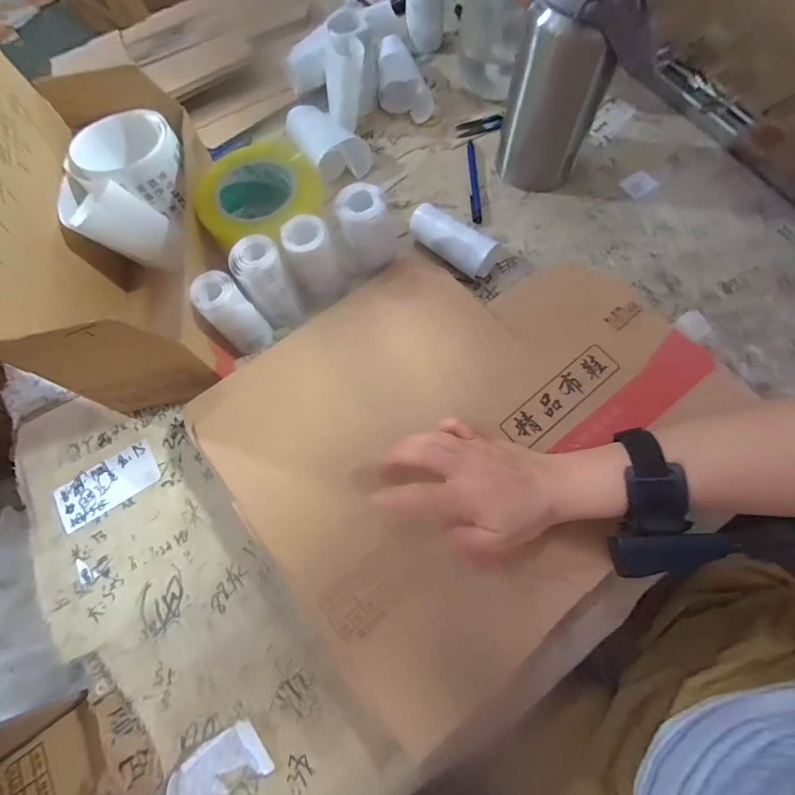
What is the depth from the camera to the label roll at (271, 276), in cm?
40.2
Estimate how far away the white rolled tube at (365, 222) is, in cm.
41.1
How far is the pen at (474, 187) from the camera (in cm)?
49.8
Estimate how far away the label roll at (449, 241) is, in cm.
44.7
